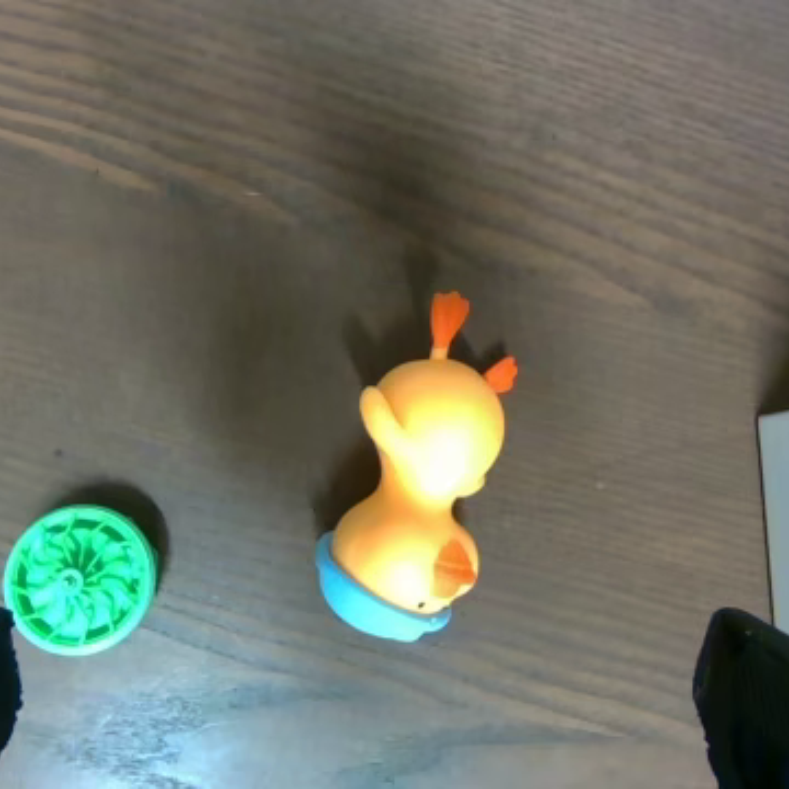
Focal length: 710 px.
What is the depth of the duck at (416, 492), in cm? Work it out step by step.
Real span ≈ 10.1 cm
Edge pixels: (376, 633), (455, 360)
Span in the image = √((455 − 376)² + (633 − 360)²) = 284 px
Distance = focal length × real span ÷ span in the image = 710 × 10.1 ÷ 284 = 25.2 cm
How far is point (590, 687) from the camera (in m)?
0.287
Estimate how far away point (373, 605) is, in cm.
24.1
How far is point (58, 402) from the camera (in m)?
0.283
